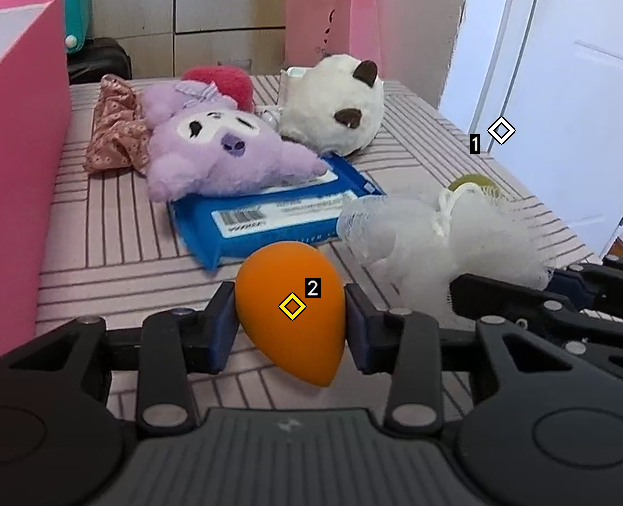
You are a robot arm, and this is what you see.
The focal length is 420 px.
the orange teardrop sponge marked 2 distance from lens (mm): 133
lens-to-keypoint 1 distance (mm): 721
